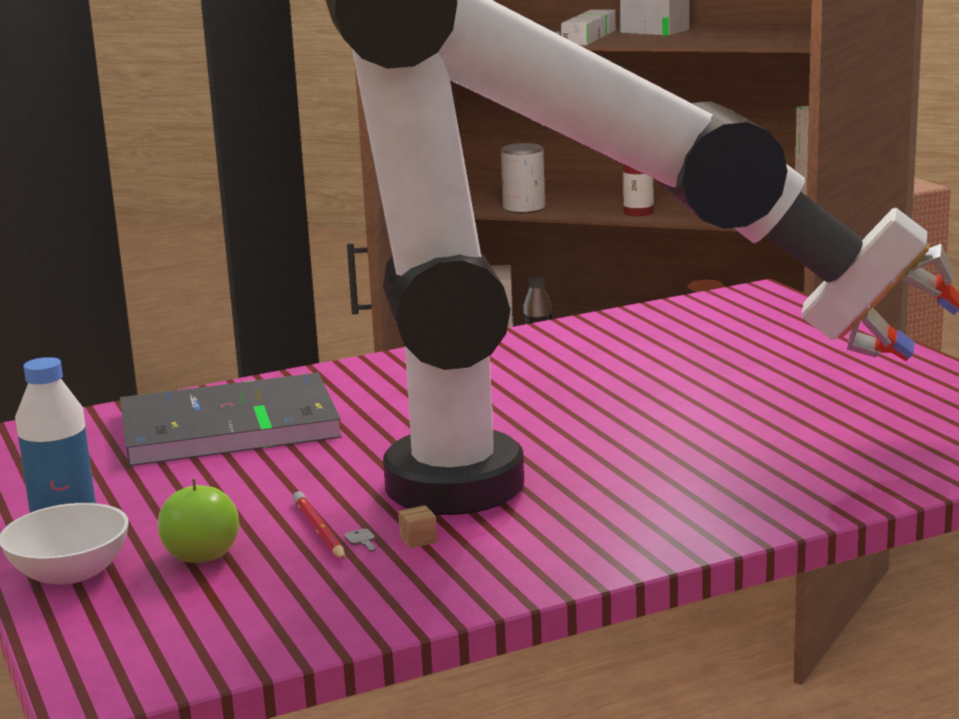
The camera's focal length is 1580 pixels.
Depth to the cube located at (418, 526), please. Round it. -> 1.3 metres
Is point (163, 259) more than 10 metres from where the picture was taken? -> no
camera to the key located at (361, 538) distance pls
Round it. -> 1.3 metres
